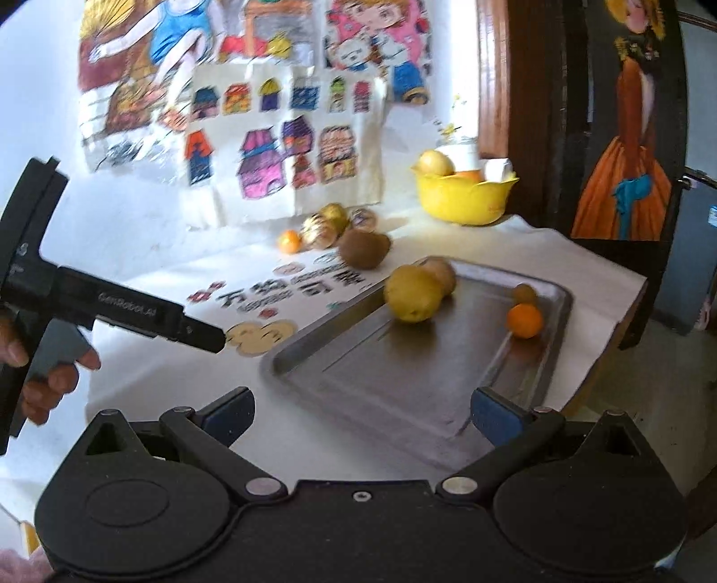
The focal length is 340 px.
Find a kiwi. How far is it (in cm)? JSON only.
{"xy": [363, 249], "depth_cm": 40.9}
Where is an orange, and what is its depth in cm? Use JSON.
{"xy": [289, 241], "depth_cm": 47.2}
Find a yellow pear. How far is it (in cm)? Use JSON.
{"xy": [412, 294], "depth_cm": 29.8}
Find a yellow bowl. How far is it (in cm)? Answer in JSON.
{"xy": [466, 197], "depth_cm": 53.4}
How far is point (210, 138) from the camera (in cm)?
40.8
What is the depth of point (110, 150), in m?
0.325
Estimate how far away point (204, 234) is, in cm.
47.1
